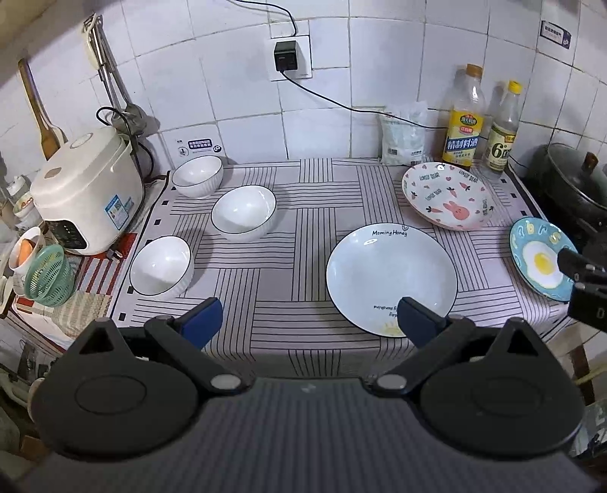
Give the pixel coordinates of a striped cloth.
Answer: (x=296, y=228)
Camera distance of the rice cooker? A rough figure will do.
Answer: 0.42 meters.
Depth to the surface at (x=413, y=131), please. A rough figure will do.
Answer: 0.54 meters.
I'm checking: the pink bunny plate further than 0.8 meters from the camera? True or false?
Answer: False.
